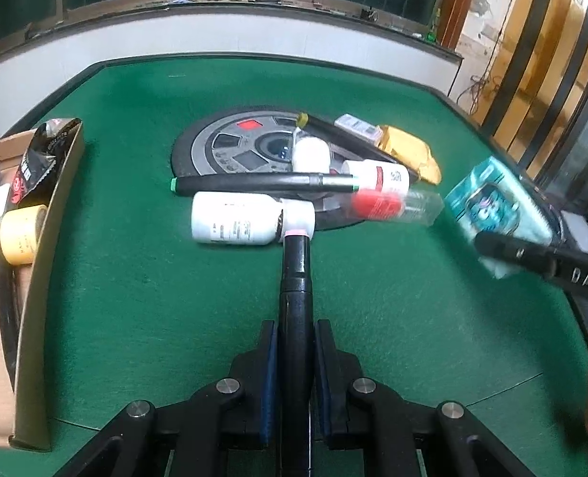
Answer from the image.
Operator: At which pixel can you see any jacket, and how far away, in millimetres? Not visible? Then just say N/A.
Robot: N/A
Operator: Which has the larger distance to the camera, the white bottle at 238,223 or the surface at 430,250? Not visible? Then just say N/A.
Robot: That's the surface at 430,250.
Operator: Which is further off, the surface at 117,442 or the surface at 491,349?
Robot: The surface at 491,349, it's more distant.
